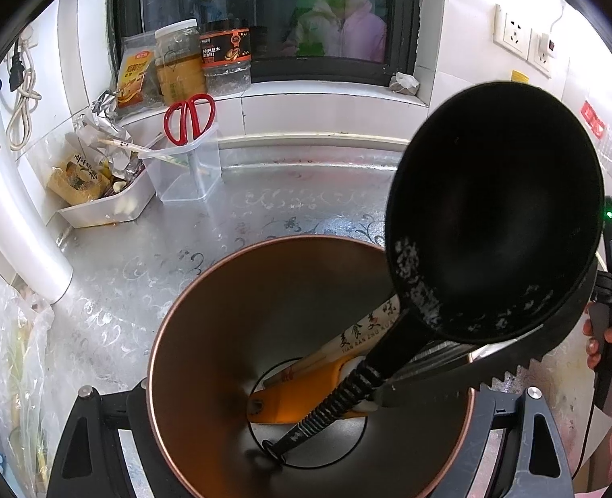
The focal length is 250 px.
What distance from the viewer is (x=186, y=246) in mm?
266

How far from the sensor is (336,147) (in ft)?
1.23

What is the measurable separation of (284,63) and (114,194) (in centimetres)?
36.7

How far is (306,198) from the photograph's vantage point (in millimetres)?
326

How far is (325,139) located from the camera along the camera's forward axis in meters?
0.36

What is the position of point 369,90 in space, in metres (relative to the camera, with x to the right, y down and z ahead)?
(0.104, -0.265, 0.341)

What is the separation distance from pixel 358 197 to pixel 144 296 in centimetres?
29.2

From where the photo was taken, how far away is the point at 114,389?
146mm

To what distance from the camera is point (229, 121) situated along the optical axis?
13.48 inches

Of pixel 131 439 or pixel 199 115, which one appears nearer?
pixel 131 439

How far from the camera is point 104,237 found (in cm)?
28.3

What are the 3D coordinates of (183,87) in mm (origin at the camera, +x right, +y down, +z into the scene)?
(-194, -261, 298)

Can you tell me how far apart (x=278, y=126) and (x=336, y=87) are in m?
0.12

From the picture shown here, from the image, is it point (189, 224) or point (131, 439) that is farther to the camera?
point (189, 224)

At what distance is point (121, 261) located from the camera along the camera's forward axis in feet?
0.82

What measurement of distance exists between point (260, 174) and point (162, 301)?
23.8 centimetres

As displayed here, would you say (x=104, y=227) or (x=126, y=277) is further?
(x=104, y=227)
